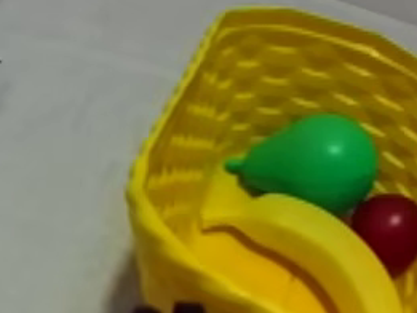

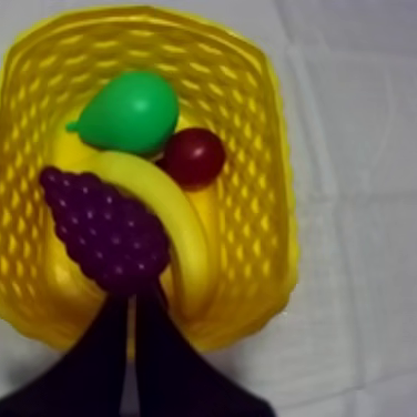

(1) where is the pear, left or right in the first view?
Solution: right
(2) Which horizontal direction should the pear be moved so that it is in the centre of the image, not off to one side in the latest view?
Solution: right
